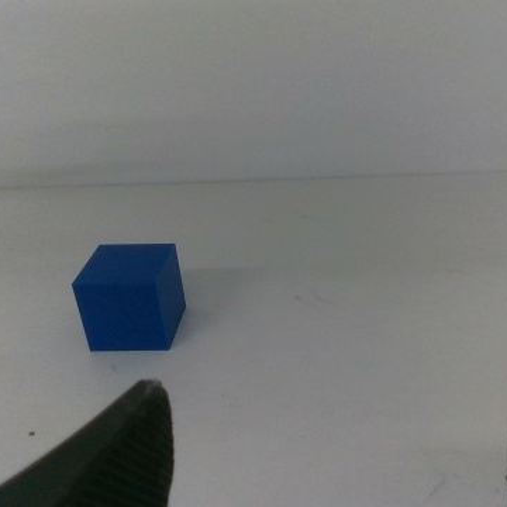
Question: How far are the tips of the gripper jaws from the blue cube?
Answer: 29.5 cm

